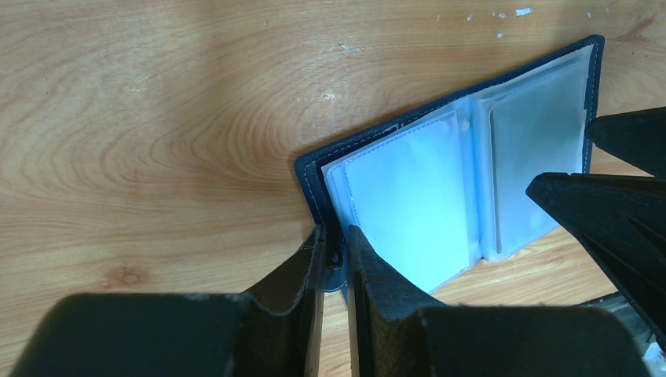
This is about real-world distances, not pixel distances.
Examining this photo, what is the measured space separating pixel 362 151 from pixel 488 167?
6.4 cm

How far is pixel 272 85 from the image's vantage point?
12.3 cm

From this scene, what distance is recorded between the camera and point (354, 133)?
0.141 metres

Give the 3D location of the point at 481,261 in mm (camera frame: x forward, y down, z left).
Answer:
(209, 43, -88)

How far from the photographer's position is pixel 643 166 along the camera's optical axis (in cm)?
15.7

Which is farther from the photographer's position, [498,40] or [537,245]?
[537,245]

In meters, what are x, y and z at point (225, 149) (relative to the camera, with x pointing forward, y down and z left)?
(0.128, -0.016, 0.043)

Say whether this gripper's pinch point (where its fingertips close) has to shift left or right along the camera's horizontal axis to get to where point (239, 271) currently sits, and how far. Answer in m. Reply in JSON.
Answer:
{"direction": "left", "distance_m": 0.044}

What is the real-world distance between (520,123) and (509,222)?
0.053m

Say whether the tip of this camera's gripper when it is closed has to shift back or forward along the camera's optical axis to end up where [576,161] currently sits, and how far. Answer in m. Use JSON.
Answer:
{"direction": "forward", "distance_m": 0.032}

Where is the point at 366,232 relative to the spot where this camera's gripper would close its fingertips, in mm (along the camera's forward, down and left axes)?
(4, 1, -14)

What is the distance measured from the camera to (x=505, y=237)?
181mm

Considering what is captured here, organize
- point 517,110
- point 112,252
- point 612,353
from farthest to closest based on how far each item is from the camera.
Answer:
point 517,110 > point 112,252 > point 612,353

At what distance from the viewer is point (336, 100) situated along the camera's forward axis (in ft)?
0.436

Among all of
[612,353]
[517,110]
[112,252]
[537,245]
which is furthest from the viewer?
[537,245]

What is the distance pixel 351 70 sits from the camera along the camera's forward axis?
0.425 feet

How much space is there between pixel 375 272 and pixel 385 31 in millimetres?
89

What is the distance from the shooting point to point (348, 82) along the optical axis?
131mm

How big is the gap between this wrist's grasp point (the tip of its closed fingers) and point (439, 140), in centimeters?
6.1

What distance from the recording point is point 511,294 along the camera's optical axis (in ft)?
0.775

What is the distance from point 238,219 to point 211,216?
0.035ft

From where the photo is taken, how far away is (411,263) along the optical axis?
17.1 centimetres

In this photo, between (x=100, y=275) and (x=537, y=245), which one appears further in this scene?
(x=537, y=245)

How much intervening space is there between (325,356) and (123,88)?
172mm

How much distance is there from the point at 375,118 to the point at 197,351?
124 mm

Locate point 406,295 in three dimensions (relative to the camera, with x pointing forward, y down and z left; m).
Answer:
(0.077, 0.023, -0.015)
